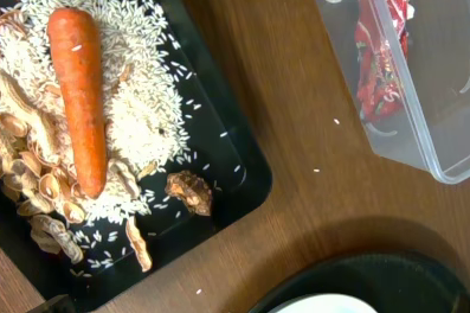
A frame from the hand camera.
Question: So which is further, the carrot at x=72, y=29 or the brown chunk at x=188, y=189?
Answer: The brown chunk

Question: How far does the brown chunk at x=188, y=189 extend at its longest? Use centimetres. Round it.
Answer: 4cm

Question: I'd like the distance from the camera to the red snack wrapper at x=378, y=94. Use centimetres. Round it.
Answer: 31cm

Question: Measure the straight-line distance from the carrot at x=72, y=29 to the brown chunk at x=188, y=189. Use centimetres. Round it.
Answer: 14cm

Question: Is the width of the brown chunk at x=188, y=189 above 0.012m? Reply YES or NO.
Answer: YES

